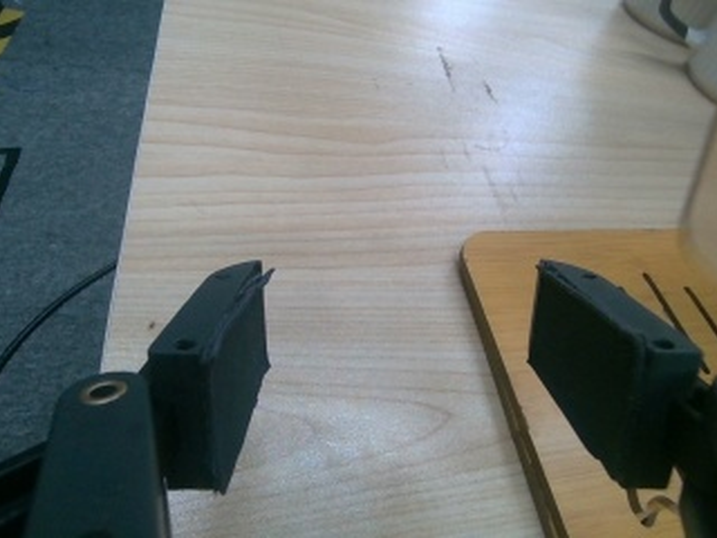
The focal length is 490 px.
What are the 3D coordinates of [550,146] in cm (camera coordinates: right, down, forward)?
(9.5, -6.1, 24.2)

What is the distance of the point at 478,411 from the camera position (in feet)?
0.49

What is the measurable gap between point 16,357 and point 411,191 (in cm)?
78.1

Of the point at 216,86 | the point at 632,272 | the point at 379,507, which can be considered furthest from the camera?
the point at 216,86

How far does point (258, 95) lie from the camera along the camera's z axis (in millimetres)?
222

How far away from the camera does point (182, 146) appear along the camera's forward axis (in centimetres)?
19.2

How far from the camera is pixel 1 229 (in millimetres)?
856

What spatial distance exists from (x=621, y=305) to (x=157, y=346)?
7.3 cm

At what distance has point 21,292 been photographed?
0.80m

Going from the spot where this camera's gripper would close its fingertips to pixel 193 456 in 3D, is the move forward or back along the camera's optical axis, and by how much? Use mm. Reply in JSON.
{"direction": "back", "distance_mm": 44}

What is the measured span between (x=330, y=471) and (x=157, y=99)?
16.8 cm

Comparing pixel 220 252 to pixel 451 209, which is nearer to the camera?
pixel 220 252

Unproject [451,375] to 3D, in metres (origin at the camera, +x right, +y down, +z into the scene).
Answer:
(0.030, 0.034, 0.155)

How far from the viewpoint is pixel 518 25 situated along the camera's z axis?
31.8 cm

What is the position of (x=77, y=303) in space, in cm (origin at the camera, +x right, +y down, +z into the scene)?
(-47.2, 5.8, 80.4)

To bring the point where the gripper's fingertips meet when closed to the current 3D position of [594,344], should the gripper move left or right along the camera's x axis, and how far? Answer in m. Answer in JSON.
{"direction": "right", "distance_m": 0.031}

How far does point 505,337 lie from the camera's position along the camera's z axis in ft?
0.52

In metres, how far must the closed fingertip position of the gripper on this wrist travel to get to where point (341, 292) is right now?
0.05

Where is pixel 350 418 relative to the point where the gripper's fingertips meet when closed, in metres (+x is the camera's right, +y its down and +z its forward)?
(-0.010, 0.036, 0.027)

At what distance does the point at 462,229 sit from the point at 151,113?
0.14m

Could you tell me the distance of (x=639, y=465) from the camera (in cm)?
7.3

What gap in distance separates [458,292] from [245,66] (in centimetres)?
15.1

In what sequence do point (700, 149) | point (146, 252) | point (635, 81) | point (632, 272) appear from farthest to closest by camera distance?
point (635, 81), point (700, 149), point (632, 272), point (146, 252)

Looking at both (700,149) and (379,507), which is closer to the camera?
(379,507)

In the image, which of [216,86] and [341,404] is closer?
[341,404]

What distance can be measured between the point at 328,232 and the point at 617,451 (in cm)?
12.5

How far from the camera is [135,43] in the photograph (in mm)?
1237
